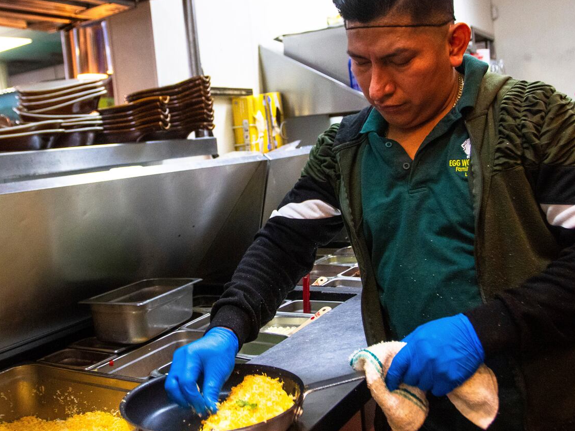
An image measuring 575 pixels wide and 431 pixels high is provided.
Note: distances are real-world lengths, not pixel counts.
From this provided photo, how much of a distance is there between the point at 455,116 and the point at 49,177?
3.26 feet

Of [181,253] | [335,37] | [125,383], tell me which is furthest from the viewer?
[335,37]

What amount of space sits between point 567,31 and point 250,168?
308 inches

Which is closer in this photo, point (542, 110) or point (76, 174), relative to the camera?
point (542, 110)

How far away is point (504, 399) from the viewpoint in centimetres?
113

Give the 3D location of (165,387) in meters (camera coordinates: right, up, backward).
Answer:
(-0.23, -0.32, -1.13)

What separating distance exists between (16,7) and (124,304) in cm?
108

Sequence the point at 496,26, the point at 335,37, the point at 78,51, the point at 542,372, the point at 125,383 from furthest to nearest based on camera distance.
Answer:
the point at 496,26 → the point at 335,37 → the point at 78,51 → the point at 125,383 → the point at 542,372

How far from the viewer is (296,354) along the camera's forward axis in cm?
157

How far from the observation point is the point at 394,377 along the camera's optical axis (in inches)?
41.8

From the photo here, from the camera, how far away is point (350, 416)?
4.39 ft

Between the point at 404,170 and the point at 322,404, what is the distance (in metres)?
0.50

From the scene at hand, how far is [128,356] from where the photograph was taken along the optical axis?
1.78 metres

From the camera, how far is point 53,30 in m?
2.35

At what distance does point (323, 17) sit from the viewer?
4652 mm

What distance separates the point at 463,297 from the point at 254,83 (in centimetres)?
284

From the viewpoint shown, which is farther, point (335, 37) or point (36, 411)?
point (335, 37)

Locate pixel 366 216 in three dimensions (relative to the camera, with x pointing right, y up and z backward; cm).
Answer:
(16, 0, -128)

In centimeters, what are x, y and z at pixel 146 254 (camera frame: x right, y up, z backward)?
(-46, -13, -200)

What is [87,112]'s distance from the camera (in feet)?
6.36

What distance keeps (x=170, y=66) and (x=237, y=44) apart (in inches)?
30.6

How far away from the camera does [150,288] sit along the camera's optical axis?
6.53 feet

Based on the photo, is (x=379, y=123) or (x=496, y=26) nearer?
(x=379, y=123)
